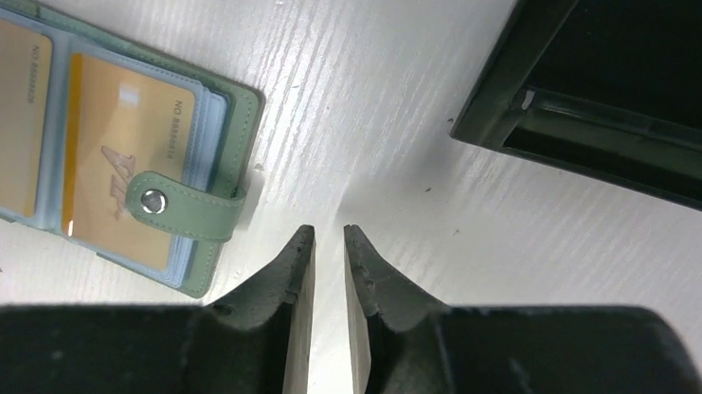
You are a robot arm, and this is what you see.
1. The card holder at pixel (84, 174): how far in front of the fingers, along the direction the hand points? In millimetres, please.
About 35 millimetres.
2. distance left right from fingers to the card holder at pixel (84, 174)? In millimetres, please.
About 107 millimetres to the left, I think.
